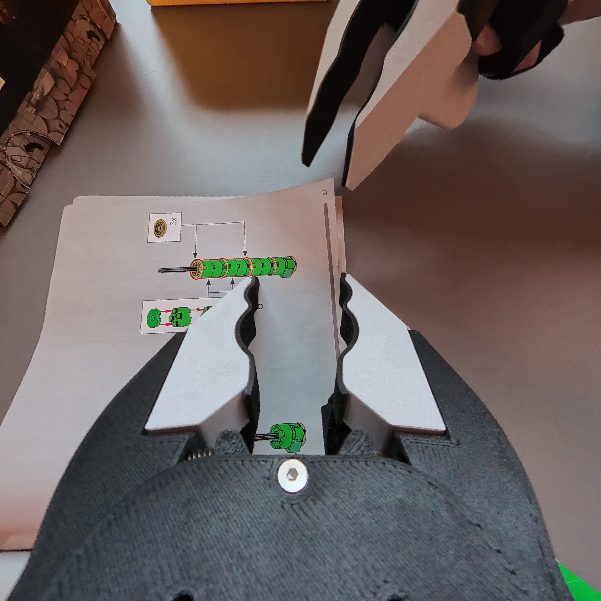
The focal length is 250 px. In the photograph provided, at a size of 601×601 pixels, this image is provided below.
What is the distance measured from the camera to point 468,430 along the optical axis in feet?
0.201

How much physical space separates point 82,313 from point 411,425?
17.9 centimetres

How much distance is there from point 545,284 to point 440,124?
122mm

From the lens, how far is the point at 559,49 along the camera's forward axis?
20.7cm

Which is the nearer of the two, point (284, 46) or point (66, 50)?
point (66, 50)

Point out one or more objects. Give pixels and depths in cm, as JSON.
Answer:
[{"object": "patterned box", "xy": [42, 107], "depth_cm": 16.0}, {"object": "matt grey table", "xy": [195, 146], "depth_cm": 17.7}, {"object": "instruction booklet", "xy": [107, 292], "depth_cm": 15.1}, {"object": "shiny metal screw", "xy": [292, 476], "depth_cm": 5.3}]

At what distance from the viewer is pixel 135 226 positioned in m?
0.162

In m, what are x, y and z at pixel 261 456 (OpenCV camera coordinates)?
(-0.008, 0.034, 0.054)

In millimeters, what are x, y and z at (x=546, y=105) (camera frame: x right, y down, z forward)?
(189, -149, 193)

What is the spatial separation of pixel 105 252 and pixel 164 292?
0.155ft

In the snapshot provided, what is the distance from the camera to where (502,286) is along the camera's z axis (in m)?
0.160

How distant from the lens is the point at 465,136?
0.185 m

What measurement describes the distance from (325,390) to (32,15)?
276 mm

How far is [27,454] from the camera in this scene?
0.128 m

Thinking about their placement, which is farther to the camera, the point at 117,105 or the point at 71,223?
the point at 117,105

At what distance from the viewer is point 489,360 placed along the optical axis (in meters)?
0.149

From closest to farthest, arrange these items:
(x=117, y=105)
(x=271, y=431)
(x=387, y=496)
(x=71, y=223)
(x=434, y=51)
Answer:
(x=387, y=496), (x=434, y=51), (x=271, y=431), (x=71, y=223), (x=117, y=105)

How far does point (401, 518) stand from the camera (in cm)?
4.4
